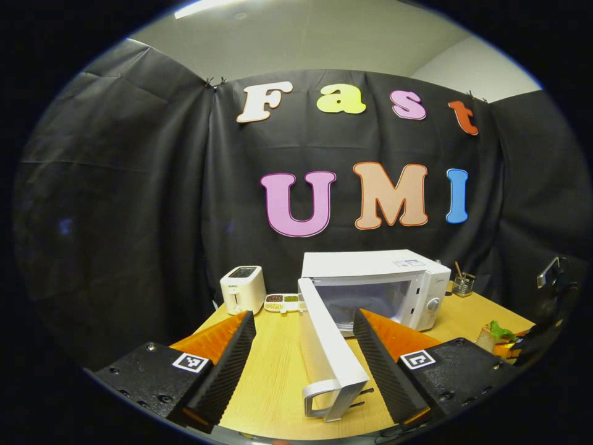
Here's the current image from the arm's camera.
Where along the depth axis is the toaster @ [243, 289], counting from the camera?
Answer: approx. 23.4 in
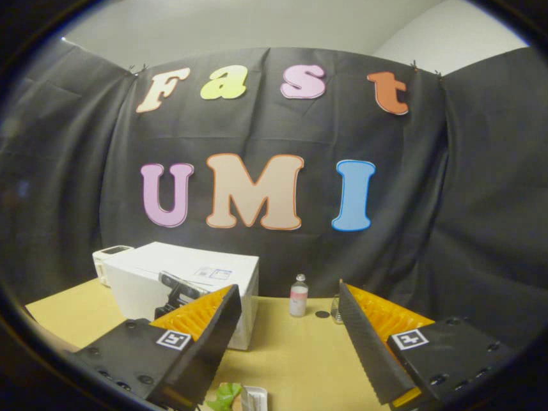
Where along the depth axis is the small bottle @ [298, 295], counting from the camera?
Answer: approx. 24.3 in
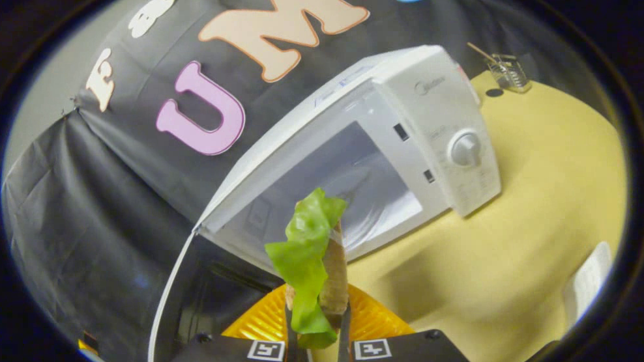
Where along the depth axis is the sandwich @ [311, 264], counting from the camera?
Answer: approx. 3.9 in
